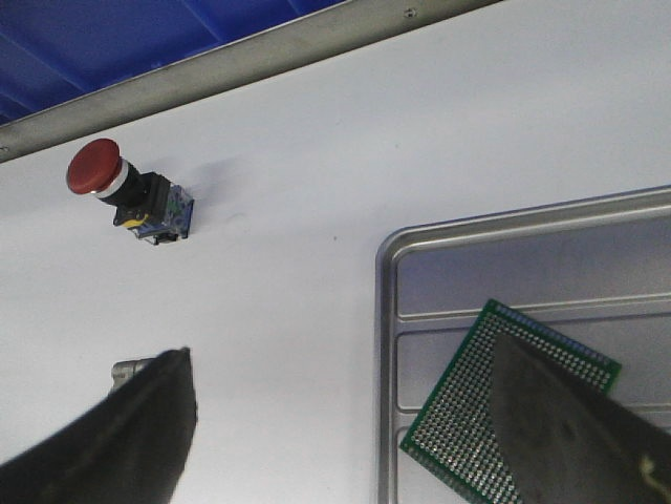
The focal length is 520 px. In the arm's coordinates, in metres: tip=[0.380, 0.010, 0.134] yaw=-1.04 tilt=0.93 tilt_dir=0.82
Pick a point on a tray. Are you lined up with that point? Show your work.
Tray: at (583, 265)
Spot straight below the gripper: (457, 455)
Gap right in the image ~ 0.068 m
Gap up in the image ~ 0.077 m
Image right, in the arm's axes = (cos(yaw), sin(yaw)) = (cos(-1.04), sin(-1.04)) = (0.506, -0.862)
Image up, in the arm's axes = (-sin(yaw), cos(yaw)) = (0.862, 0.506)
Move = gap right * image right + gap up * image up = 0.068 * (0.506, -0.862) + 0.077 * (0.862, 0.506) = (0.101, -0.020) m
Goal = tip + move = (0.380, 0.010) + (0.101, -0.020) = (0.481, -0.010) m
Length of the move = sqrt(0.101**2 + (-0.020)**2) = 0.103 m
Lined up (within 0.02 m)? 0.103 >= 0.02, so no
